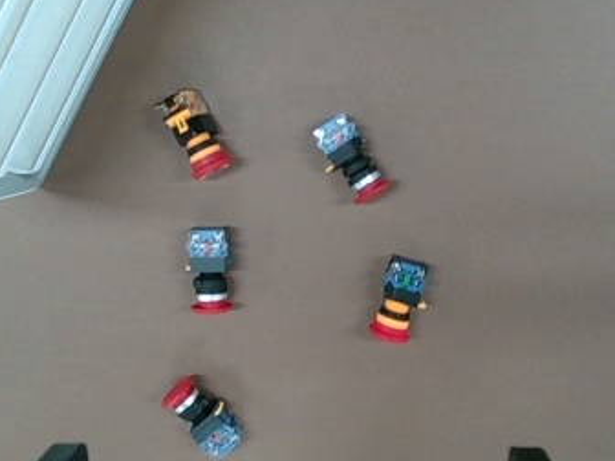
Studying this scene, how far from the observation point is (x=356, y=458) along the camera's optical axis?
695 millimetres

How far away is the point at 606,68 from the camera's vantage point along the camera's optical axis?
62.0cm

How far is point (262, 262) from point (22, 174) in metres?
0.22

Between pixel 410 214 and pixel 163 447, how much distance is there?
332 mm

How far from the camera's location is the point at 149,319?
0.68 m

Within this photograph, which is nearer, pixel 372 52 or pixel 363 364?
pixel 372 52

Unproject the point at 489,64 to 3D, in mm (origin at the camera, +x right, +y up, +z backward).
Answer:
(163, 148, -625)

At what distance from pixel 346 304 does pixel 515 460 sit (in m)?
0.53

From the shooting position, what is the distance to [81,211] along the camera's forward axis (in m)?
0.67

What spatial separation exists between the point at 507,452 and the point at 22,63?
55.0cm

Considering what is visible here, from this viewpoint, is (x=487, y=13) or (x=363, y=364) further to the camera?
(x=363, y=364)

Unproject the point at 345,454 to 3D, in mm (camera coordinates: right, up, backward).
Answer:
(37, -219, -695)

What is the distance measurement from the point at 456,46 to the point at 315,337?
29.8 centimetres

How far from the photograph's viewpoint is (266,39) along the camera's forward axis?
2.077 ft

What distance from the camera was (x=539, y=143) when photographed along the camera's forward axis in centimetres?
63.4

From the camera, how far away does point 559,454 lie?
2.240 ft

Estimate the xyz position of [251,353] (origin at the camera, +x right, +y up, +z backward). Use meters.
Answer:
(-0.053, -0.118, -0.683)

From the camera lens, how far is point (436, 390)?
2.228ft

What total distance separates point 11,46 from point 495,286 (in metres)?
0.45

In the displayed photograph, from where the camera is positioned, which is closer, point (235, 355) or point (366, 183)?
point (366, 183)

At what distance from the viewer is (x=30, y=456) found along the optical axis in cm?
71.4
